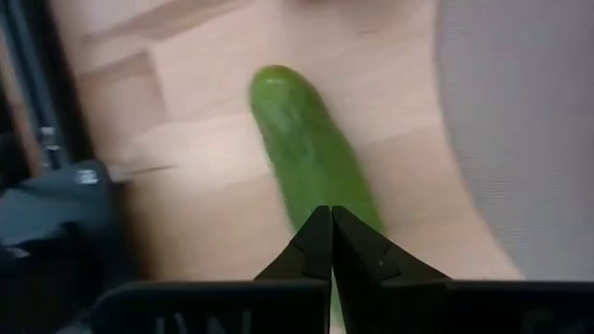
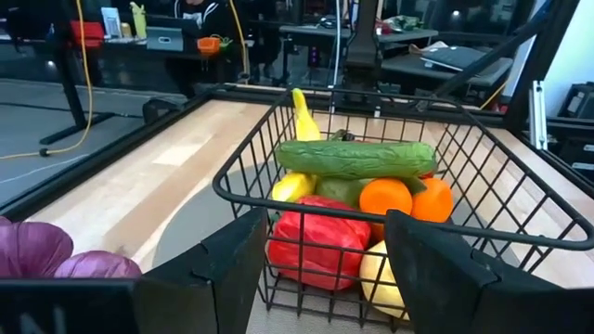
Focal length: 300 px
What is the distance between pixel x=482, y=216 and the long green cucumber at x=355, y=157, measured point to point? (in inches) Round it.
I get 9 inches.

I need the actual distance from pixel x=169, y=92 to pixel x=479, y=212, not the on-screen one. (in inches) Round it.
roughly 146 inches

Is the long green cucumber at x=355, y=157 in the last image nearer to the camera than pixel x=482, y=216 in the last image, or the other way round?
Looks like the long green cucumber at x=355, y=157 in the last image.

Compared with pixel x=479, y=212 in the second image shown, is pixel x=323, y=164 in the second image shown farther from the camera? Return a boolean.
false

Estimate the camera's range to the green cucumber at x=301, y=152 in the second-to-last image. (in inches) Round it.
Estimated at 6 inches.

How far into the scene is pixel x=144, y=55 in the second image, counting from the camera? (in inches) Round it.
80 inches from the camera.

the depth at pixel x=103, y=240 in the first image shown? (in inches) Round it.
Estimated at 7 inches.

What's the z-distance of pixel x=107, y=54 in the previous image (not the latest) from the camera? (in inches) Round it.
It's roughly 7 inches from the lens.

